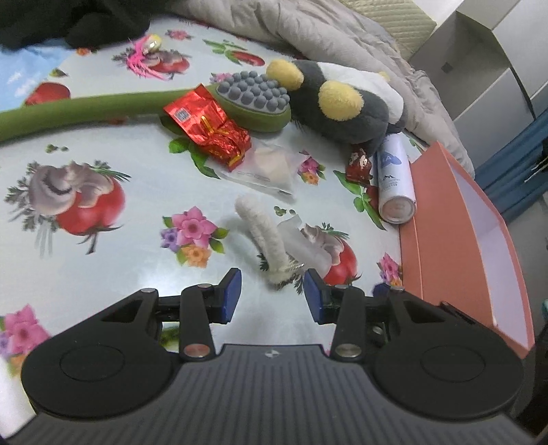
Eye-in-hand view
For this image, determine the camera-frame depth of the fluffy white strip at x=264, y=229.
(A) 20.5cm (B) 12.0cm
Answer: A
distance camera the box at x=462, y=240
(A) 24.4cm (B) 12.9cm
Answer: A
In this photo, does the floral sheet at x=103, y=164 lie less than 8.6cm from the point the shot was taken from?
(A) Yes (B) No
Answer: B
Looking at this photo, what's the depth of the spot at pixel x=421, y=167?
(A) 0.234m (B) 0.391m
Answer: B
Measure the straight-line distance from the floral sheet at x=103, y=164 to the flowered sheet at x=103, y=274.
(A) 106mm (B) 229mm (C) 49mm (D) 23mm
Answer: A
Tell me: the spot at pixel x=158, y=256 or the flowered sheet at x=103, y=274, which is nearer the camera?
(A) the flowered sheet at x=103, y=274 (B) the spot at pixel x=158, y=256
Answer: A
